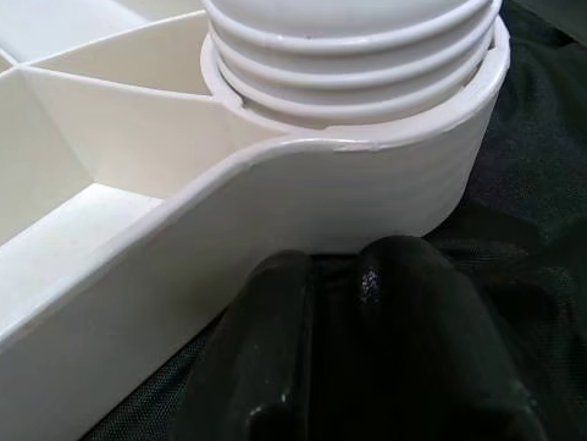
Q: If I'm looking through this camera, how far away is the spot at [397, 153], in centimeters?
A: Its depth is about 7.7 centimeters.
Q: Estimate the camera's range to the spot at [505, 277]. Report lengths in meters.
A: 0.094 meters, roughly.
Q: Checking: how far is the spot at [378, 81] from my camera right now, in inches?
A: Depth: 2.8 inches.
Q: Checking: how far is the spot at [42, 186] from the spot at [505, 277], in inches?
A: Roughly 4.5 inches.
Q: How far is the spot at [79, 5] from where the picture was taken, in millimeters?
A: The camera is 178 millimeters from the spot at [79, 5].
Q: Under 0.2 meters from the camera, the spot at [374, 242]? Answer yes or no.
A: yes
